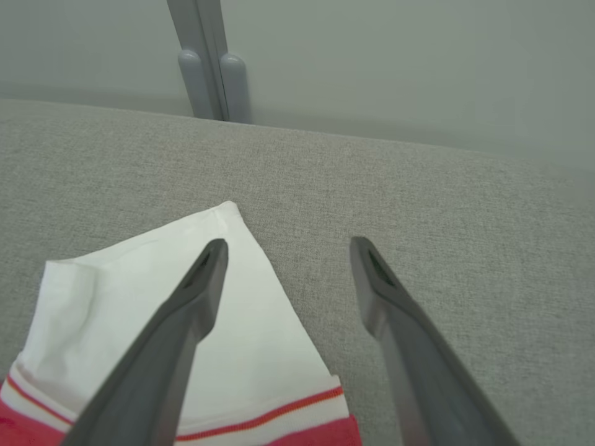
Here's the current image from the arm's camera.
[request] Can you tell how far the point near (129, 298) is from the camera?
[reply] About 162 mm
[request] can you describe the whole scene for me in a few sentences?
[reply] a piece of white fabric with red stripes and red parts along its lower edge lies on a grey, textured surface. two dark gripper fingers reach in from the bottom of the view, one of them over the cloth. behind the surface there's a plain pale grey panel with a darker vertical strip and two rounded grey pieces.
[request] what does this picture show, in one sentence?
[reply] it shows a gripper's two dark fingers above a white and red piece of cloth lying on a grey fabric-like surface.
[request] How far are the point near (129, 298) and the spot at (302, 357) from each other?
[reply] About 98 mm
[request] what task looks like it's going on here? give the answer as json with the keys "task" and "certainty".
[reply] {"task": "handling a piece of cloth, maybe to fold or pick it up", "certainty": "medium"}
[request] From the camera, how far is the spot at (524, 246)?
[reply] About 209 mm
